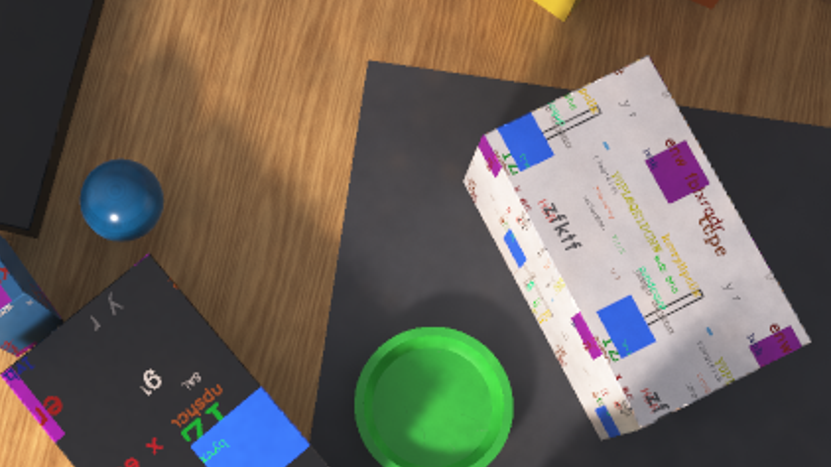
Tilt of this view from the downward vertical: 13°
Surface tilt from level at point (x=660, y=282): 0°
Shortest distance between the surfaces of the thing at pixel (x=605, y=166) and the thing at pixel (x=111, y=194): 15.8 cm
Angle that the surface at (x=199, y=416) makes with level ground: 0°
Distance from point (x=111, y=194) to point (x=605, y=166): 24.2 cm
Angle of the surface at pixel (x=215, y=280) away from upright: 90°
